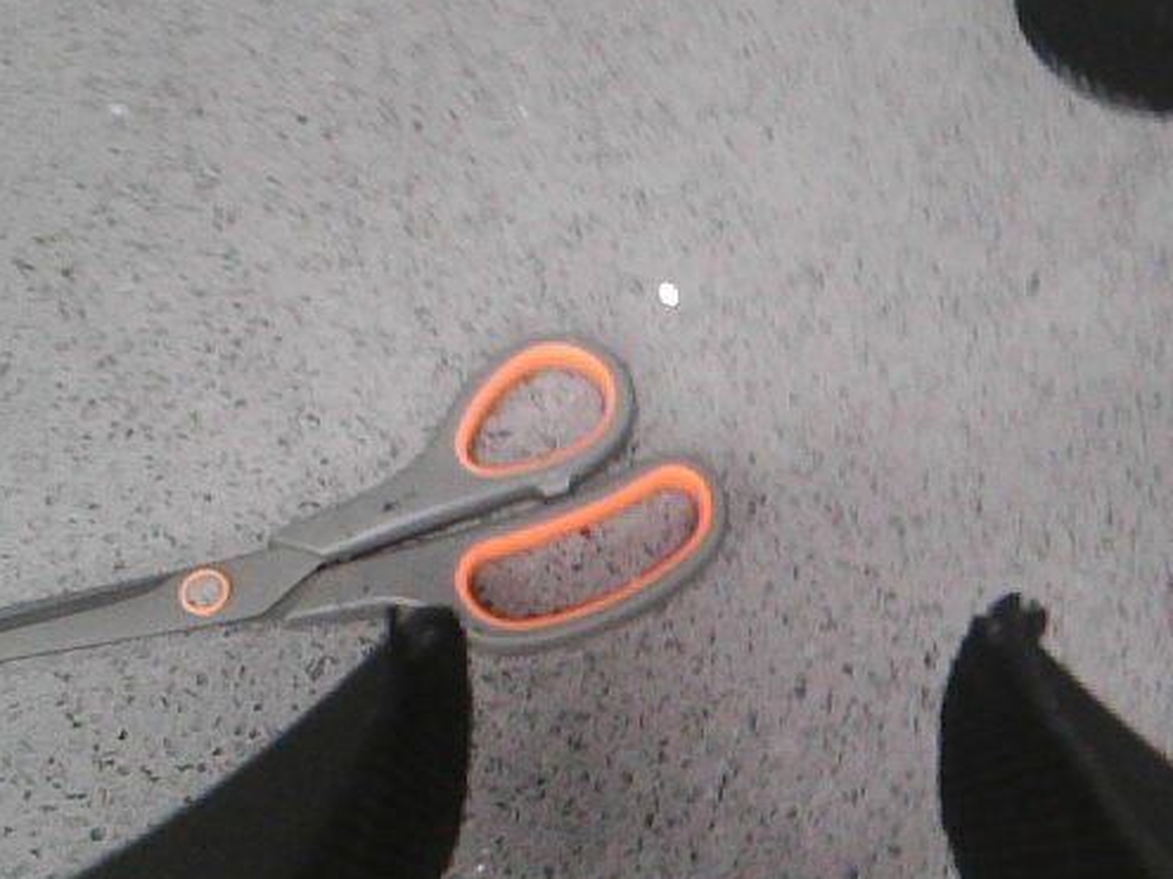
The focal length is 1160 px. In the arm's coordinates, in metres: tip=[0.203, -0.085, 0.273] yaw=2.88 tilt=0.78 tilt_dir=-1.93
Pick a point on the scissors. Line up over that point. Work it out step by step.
Scissors: pixel (389, 550)
Spot straight below the gripper: (622, 801)
Error right in the picture ~ -0.058 m
Error up in the picture ~ 0.054 m
Picture right, in the arm's axes = (cos(yaw), sin(yaw)) = (cos(2.88), sin(2.88)) = (-0.966, 0.259)
Picture up, in the arm's axes = (-sin(yaw), cos(yaw)) = (-0.259, -0.966)
Move = error right * picture right + error up * picture up = -0.058 * (-0.966, 0.259) + 0.054 * (-0.259, -0.966) = (0.042, -0.067) m
Goal = tip + move = (0.203, -0.085) + (0.042, -0.067) = (0.245, -0.152) m
Length of the move = sqrt(0.042**2 + (-0.067)**2) = 0.079 m
Lined up to begin with (within 0.02 m)? 0.079 >= 0.02, so no
